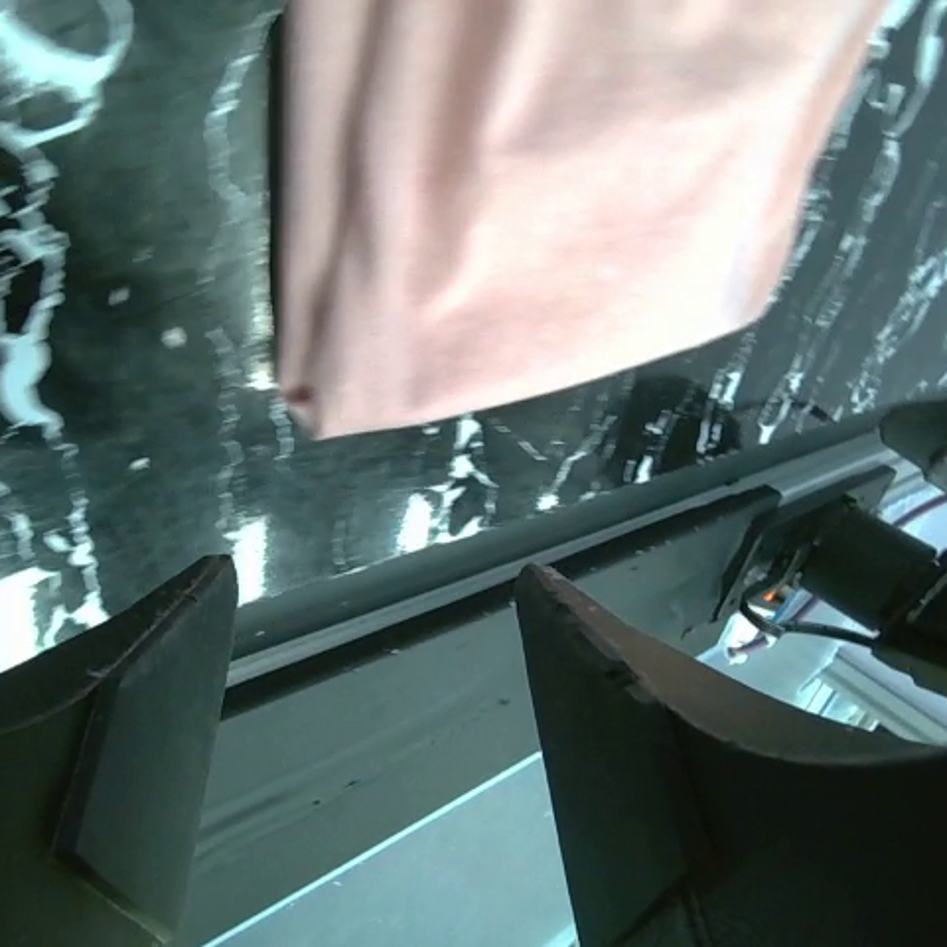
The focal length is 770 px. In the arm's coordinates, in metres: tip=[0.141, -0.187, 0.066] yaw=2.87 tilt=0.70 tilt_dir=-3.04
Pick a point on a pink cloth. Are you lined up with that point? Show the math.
Pink cloth: at (545, 196)
Where the gripper would land if lowered straight down: (234, 449)
Offset right in the picture: about 0.073 m
Offset up in the picture: about 0.054 m
Picture right, in the arm's axes = (cos(yaw), sin(yaw)) = (cos(2.87), sin(2.87)) = (-0.963, 0.268)
Picture up, in the arm's axes = (-sin(yaw), cos(yaw)) = (-0.268, -0.963)
Move = offset right * picture right + offset up * picture up = 0.073 * (-0.963, 0.268) + 0.054 * (-0.268, -0.963) = (-0.085, -0.032) m
New position = tip + move = (0.141, -0.187) + (-0.085, -0.032) = (0.056, -0.219) m
Length of the move = sqrt((-0.085)^2 + (-0.032)^2) = 0.091 m
Lined up (within 0.02 m)? 0.091 >= 0.02, so no
